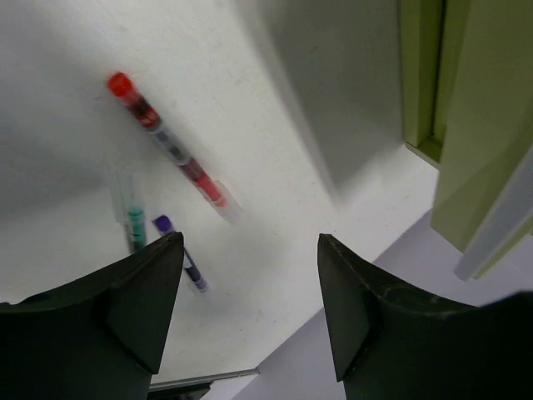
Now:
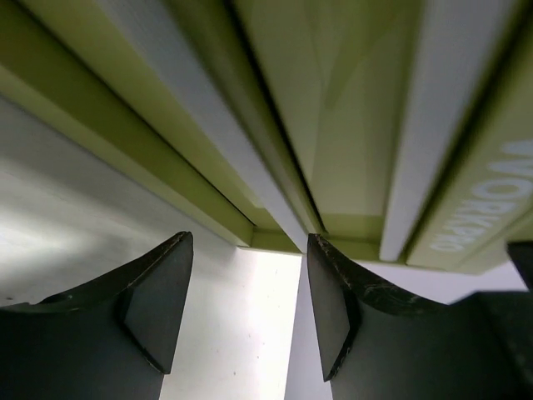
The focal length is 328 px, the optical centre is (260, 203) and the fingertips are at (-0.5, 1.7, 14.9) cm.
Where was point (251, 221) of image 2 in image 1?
[432, 129]
